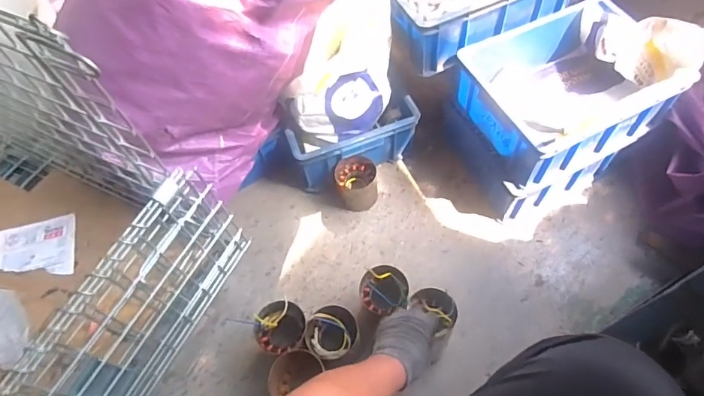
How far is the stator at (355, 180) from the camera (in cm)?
105.2
